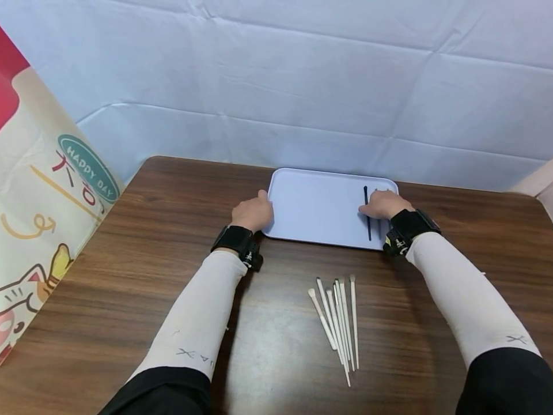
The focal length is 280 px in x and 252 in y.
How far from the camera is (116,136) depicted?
690 millimetres

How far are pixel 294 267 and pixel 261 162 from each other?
32.2 cm

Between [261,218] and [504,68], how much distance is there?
1.572 feet

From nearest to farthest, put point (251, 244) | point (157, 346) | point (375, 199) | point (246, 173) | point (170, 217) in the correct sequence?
point (157, 346)
point (251, 244)
point (375, 199)
point (170, 217)
point (246, 173)

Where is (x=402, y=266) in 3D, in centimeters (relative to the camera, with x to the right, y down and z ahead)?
(25.4, 13.2, 53.8)

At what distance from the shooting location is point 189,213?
645 millimetres

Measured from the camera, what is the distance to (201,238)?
601 mm

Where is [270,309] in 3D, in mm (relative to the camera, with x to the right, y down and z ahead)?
(-10, 203, 496)

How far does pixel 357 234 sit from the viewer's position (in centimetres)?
58.4

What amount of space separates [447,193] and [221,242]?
0.56 m

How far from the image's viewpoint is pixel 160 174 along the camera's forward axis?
72.7cm

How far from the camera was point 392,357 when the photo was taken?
43.9 cm

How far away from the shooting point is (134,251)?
582 millimetres

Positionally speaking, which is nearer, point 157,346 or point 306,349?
point 157,346

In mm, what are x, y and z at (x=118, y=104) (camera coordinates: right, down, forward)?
(-332, -242, 606)

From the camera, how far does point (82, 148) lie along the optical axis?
27.10 inches

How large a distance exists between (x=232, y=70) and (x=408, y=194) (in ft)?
1.59

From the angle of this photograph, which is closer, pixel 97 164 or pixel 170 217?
pixel 170 217

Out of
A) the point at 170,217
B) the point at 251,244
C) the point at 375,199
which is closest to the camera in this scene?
the point at 251,244

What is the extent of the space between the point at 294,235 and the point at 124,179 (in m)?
0.50

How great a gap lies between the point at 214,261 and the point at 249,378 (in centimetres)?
21.0

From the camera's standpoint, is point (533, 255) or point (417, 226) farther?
point (533, 255)

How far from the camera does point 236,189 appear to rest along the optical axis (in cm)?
68.7
